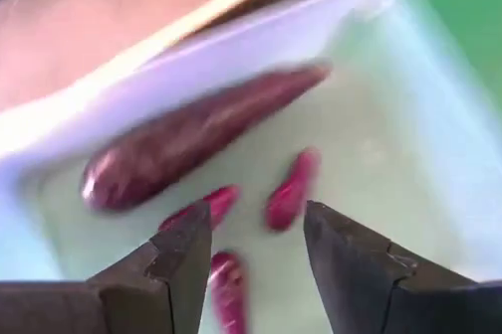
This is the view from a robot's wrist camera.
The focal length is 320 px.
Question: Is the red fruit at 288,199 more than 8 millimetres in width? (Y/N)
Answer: Y

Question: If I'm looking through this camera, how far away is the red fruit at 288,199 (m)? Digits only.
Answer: 0.203

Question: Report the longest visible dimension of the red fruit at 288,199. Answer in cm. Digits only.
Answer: 6.0

